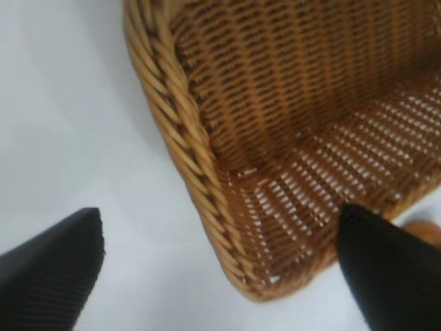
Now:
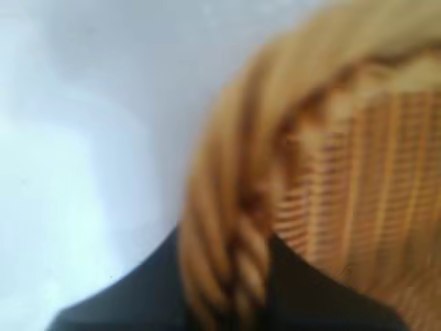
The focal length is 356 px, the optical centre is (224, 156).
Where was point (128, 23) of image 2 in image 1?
out of view
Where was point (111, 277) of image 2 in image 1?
[115, 162]
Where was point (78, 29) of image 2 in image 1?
out of view
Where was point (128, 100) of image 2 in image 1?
[109, 28]
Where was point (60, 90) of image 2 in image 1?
[63, 23]
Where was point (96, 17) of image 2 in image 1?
out of view
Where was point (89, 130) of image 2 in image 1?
[86, 51]
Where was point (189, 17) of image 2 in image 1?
out of view
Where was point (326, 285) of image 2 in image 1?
on the gripper
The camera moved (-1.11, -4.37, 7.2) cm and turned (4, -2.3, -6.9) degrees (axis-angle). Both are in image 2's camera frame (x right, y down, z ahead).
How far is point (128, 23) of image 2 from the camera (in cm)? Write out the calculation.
Same point in image 1: out of view, so can't triangulate
Depth by eye ≈ 13.3 cm
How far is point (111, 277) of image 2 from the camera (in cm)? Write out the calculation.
Same point in image 1: (115, 162)
Lens distortion: small
With the camera's turn undone = (115, 162) rotated by (-4, 2.3, 6.9) degrees = (129, 174)
Shift in y = 174 - 277 = -103 px
Pixels from centre = 174 - 156 = 18 px
Depth = (focal length × move down - pixels from centre × move ahead) / shift = (356 × (-4.37) - 18 × 7.2) / (-103) = (-1555.72 - 129.6) / (-103) = -1685.32 / (-103) = 16.4 cm
